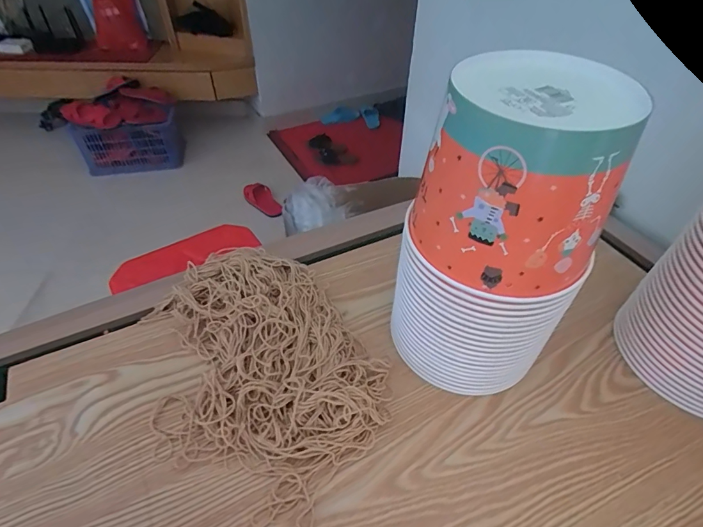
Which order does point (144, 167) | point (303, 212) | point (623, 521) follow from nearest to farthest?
point (623, 521) → point (303, 212) → point (144, 167)

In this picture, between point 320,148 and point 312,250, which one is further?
point 320,148

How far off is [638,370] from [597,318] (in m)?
0.074

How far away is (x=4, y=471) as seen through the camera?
381 millimetres

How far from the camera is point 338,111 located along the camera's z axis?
7.882 ft

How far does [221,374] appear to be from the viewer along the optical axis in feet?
1.378

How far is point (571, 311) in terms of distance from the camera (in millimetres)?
511

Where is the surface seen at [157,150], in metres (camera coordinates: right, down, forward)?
(-0.955, -0.556, 2.045)

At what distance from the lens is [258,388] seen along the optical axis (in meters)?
0.403

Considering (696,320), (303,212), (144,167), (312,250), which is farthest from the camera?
(144,167)

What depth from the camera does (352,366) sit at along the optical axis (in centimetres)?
42.1

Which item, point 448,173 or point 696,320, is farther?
point 696,320

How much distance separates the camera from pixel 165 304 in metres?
0.504

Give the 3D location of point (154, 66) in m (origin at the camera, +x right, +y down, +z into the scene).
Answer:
(-0.988, -0.989, 2.082)

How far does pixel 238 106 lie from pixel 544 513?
2.386 metres

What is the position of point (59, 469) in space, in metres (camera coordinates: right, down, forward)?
(-0.267, 0.188, 0.380)

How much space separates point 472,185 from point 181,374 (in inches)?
14.01

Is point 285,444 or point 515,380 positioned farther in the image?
point 515,380

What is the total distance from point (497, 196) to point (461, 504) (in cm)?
26.9

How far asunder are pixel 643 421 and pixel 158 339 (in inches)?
20.60

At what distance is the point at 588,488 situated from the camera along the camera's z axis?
14.60 inches

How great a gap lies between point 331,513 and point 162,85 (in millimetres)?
2314

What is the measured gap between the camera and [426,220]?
1.104 ft
